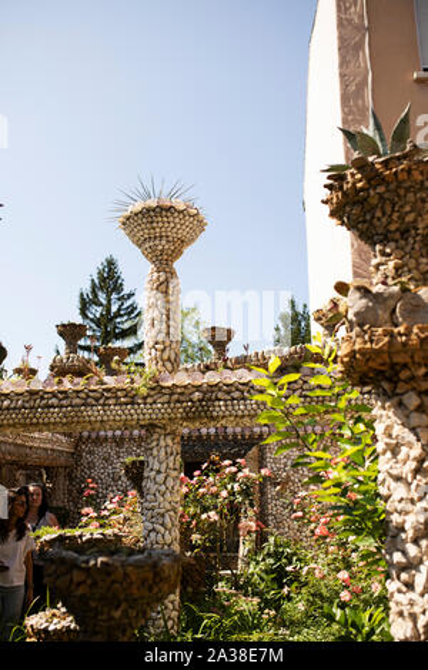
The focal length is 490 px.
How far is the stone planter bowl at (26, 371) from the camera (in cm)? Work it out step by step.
Endpoints: (13, 368), (36, 375)
Actual size ≈ 34.5 cm
Size in pixels = √((36 − 13)² + (375 − 368)²) = 24 px
Depth = focal length × actual size / size in pixels = 490 × 34.5 / 24 = 704.4 cm
